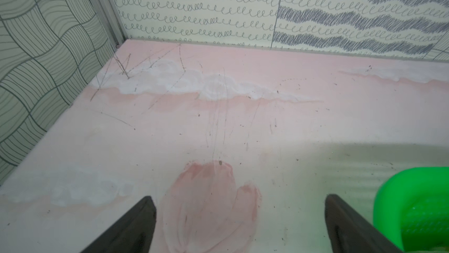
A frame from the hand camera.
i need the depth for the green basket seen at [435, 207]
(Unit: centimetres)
15.4 cm
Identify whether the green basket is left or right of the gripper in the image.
right
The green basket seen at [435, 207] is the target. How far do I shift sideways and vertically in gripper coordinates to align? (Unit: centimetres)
right by 17.0 cm, down by 5.6 cm
